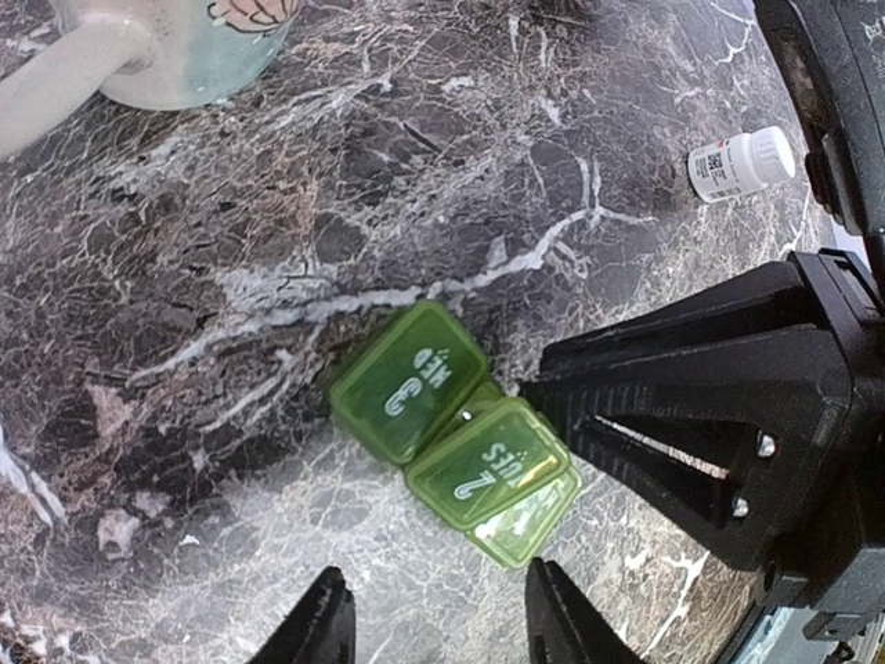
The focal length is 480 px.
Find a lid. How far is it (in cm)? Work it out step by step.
Position in the image: (477, 471)
Edge pixels: (428, 505), (547, 426)
Size in the image = sqrt((547 - 428)**2 + (505 - 426)**2) = 143 px
True size ~ 4.0 cm
Depth = focal length * true size / size in the image = 480 * 4.0 / 143 = 13.4 cm
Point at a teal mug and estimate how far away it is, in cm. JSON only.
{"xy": [152, 54], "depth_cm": 8.3}
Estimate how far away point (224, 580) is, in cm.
12.2
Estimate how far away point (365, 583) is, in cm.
14.3
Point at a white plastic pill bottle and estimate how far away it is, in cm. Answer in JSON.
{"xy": [748, 162], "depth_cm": 19.9}
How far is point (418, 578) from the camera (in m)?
0.15
